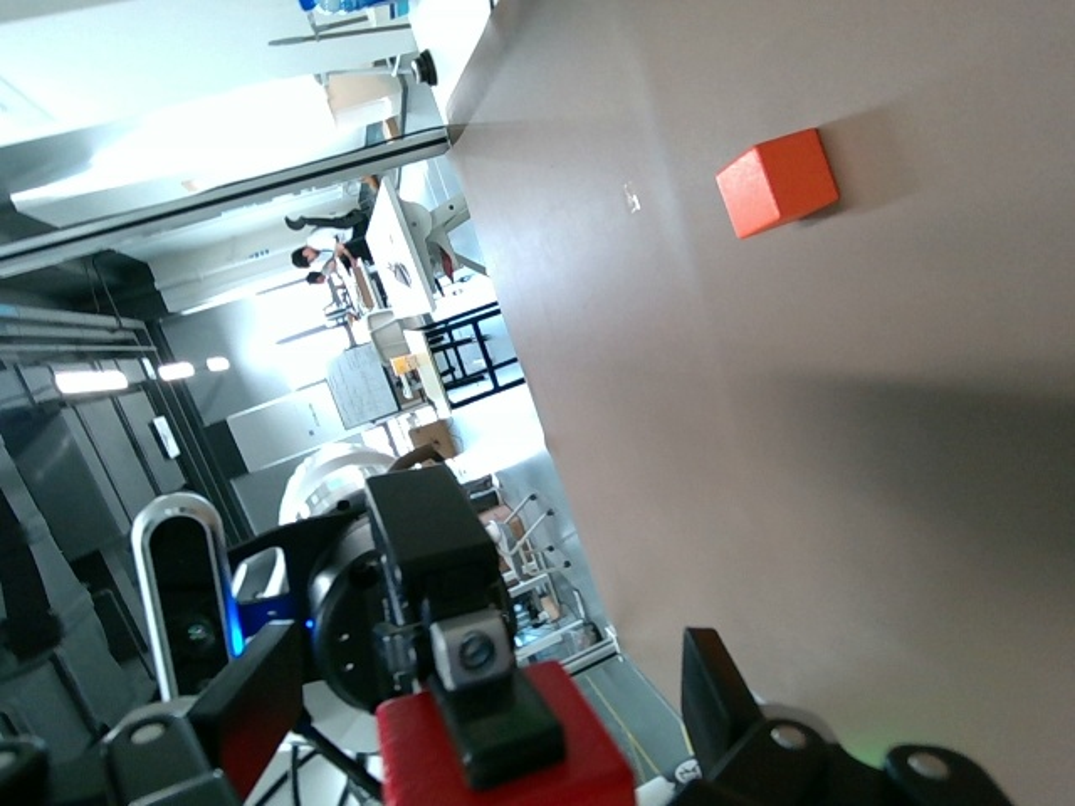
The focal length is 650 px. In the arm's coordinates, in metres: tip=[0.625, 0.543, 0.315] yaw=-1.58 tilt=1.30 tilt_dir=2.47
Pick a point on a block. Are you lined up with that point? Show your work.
Block: at (780, 183)
Spot straight below the gripper: (498, 642)
Error right in the image ≈ -0.203 m, after correcting for the viewing angle (in raw pixels, the point is right of the landing spot)
Error up in the image ≈ -0.090 m, after correcting for the viewing angle (in raw pixels, the point is above the landing spot)
Image right, in the arm's axes = (cos(yaw), sin(yaw)) = (cos(-1.58), sin(-1.58)) = (-0.009, -1.000)
Image up, in the arm's axes = (-sin(yaw), cos(yaw)) = (1.000, -0.009)
Move = error right × image right + error up × image up = -0.203 × (-0.009, -1.000) + (-0.090) × (1.000, -0.009) = (-0.088, 0.204) m
New position = tip + move = (0.625, 0.543) + (-0.088, 0.204) = (0.537, 0.747) m
Distance to move = √((-0.088)² + 0.204²) = 0.222 m
Lined up (within 0.02 m)? 0.222 ≥ 0.02, so no
